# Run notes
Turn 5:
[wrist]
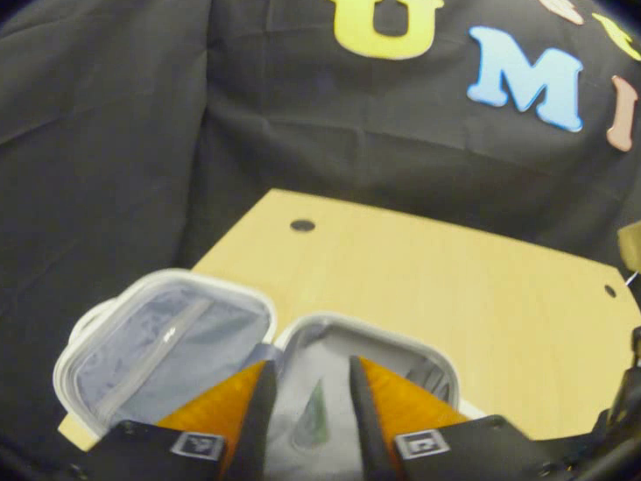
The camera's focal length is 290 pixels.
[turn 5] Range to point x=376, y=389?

4.1 in.

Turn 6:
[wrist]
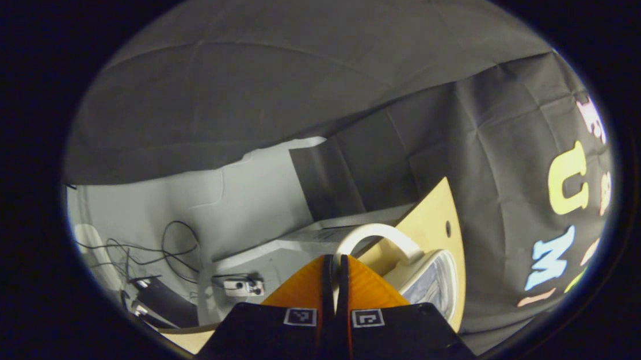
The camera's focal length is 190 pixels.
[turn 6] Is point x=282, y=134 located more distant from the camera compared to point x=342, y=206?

No.

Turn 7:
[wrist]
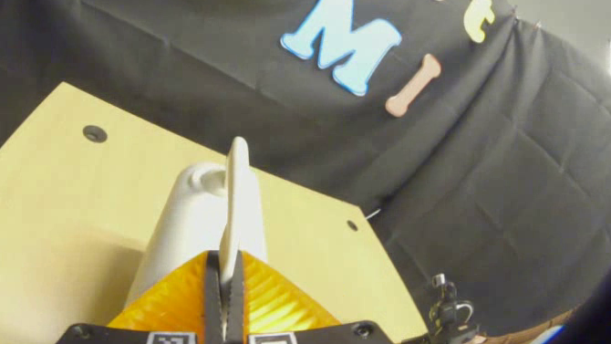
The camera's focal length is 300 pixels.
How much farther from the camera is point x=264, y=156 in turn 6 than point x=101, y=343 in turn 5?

34.5 in.

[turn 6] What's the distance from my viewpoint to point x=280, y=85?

19.6 in.

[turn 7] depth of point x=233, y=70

35.7 in.

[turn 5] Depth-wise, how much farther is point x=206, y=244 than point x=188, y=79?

15.2 in.

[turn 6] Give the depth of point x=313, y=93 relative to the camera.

23.6 in.

